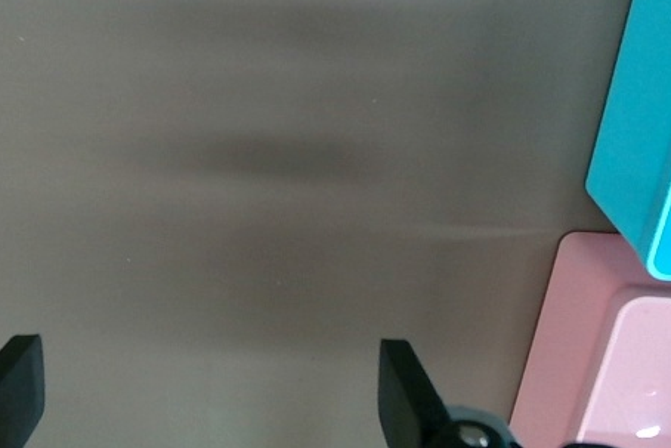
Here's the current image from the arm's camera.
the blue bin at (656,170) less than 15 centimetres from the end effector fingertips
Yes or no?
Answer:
No
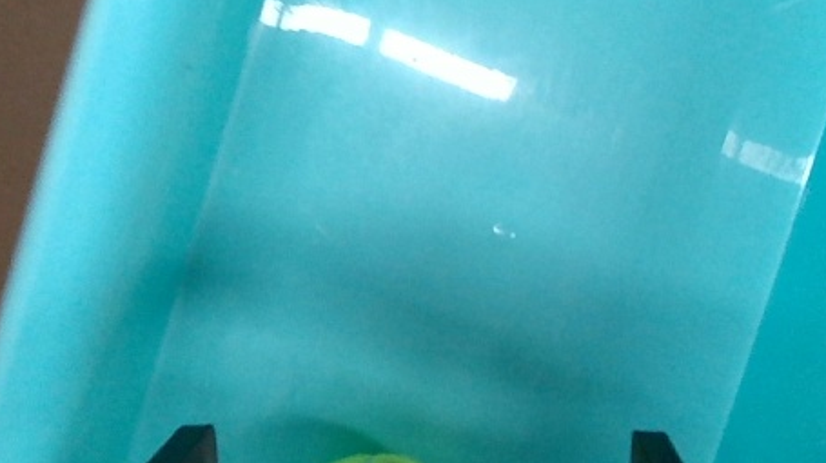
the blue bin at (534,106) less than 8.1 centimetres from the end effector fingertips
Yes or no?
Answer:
No
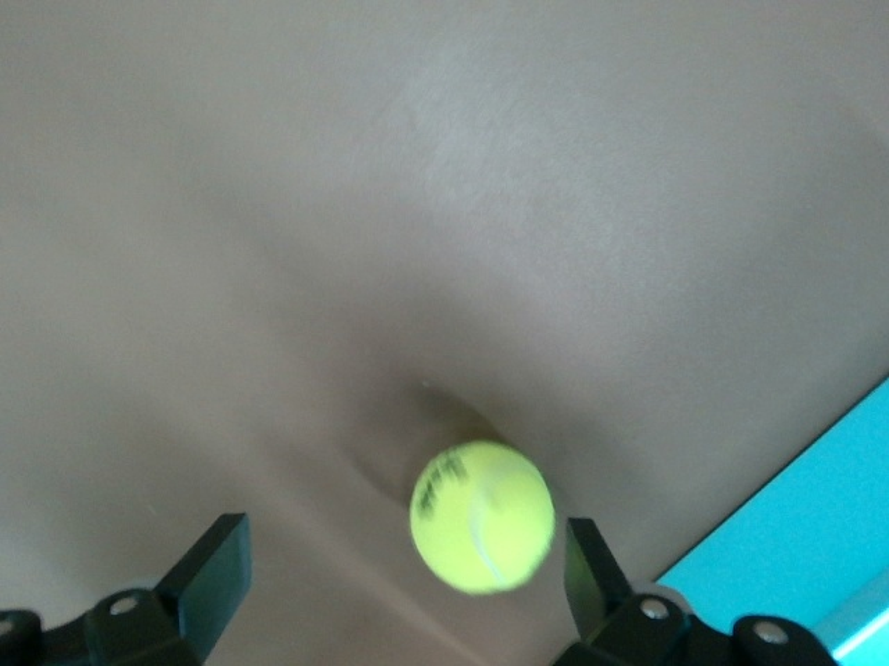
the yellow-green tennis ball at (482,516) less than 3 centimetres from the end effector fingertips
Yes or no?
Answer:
No
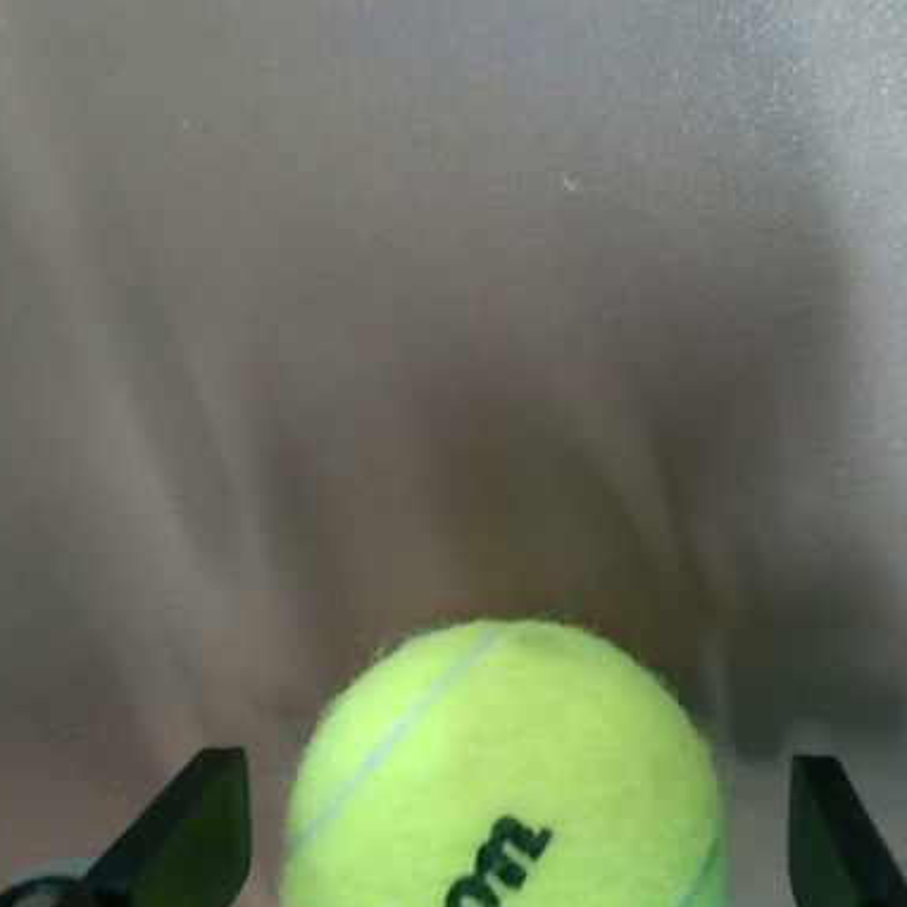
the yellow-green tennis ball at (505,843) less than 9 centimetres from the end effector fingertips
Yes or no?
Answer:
Yes
